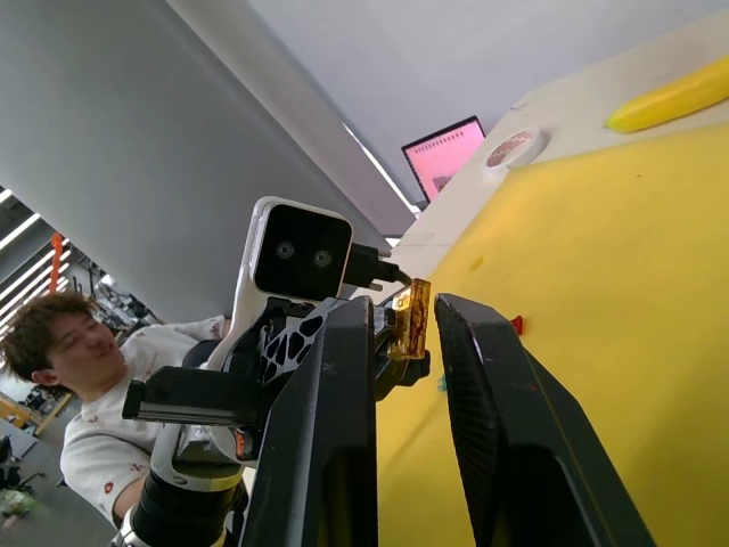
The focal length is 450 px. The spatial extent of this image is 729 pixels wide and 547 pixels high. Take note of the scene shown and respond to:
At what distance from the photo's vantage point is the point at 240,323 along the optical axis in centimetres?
20.5

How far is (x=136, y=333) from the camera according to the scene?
3.578 ft

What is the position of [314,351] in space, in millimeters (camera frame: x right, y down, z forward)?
(-9, 13, 76)

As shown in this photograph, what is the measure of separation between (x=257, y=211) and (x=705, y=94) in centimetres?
45.4

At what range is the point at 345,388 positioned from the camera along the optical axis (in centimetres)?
6.6

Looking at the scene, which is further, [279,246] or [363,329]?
[279,246]

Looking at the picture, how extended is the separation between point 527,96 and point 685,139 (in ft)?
1.500

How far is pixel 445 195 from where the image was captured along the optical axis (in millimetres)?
752

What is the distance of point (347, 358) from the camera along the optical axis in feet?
0.235

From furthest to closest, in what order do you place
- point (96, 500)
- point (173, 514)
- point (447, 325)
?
point (96, 500), point (173, 514), point (447, 325)

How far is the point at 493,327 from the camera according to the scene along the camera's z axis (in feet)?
0.255

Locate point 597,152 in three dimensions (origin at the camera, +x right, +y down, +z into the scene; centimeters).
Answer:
(24.6, -12.8, 47.8)

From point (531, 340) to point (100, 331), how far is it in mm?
955

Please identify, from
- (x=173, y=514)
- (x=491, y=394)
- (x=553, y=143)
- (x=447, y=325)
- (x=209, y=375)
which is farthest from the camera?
(x=553, y=143)

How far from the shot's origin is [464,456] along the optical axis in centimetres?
7.6

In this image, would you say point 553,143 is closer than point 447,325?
No

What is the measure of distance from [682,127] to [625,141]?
0.057 meters

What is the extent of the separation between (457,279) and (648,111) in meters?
0.266

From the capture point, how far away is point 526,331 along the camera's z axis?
1.144 ft

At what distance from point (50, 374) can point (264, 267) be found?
99.1 centimetres

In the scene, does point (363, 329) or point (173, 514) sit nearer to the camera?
point (363, 329)

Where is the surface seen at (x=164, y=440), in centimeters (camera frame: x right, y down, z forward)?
(-12.2, 10.1, 26.9)

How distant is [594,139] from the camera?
54.1 cm
